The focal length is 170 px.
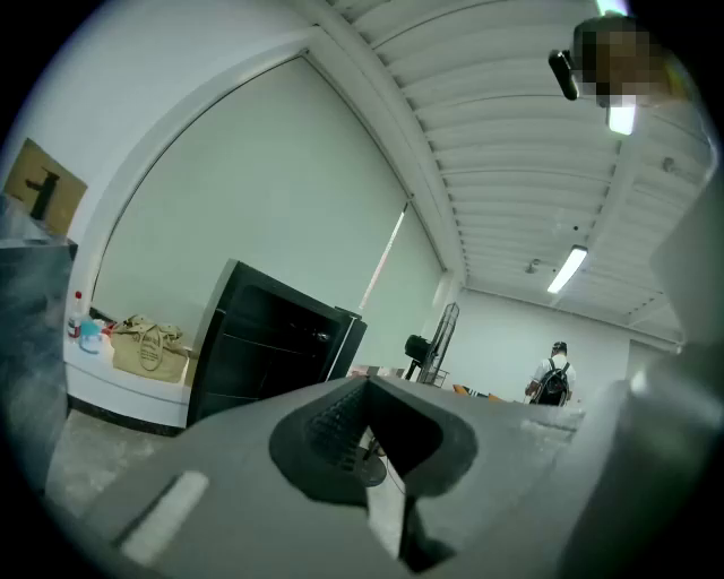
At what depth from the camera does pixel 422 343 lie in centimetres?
100.3

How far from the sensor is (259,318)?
0.584m

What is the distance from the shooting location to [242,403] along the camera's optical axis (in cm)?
55.8

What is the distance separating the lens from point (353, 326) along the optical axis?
52.0 centimetres

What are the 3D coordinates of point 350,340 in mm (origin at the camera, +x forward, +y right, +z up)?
(517, -39, -159)

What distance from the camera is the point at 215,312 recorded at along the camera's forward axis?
11.06 inches

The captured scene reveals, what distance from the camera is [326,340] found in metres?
0.527

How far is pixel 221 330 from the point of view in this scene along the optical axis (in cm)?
28.4

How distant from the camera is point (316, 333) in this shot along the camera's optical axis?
56.1 cm

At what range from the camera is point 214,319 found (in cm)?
28.0
